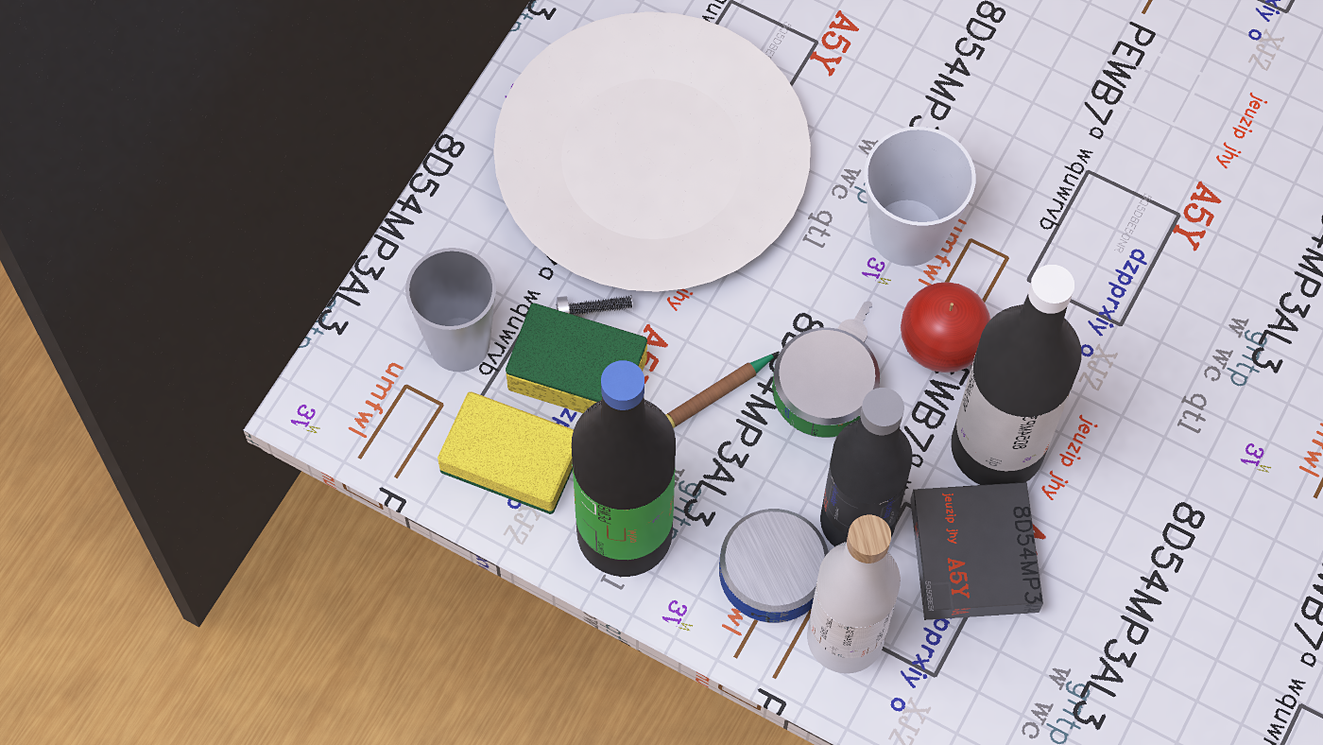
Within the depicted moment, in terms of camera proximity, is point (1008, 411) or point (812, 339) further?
point (812, 339)

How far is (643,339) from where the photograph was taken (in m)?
2.08

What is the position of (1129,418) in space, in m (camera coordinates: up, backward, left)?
(-0.037, -2.099, -0.378)

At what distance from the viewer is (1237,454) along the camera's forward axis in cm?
208.7

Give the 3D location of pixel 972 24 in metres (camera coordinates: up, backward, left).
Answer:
(0.301, -2.245, -0.269)

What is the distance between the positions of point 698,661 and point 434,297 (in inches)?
14.20

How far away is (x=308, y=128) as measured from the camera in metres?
2.41

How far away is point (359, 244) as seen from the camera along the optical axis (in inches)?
106.11

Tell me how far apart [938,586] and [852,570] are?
0.626ft

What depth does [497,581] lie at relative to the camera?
282.5 cm

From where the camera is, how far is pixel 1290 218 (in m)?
2.17

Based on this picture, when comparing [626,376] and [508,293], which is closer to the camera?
[626,376]

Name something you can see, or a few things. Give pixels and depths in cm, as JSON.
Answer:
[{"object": "plate", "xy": [652, 151], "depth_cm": 218.8}]

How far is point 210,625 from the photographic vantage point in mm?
2802

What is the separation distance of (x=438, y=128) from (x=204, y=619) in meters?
0.59

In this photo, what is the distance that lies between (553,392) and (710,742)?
79.0 centimetres

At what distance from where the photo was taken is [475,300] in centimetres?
209.1

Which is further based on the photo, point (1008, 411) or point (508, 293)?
point (508, 293)
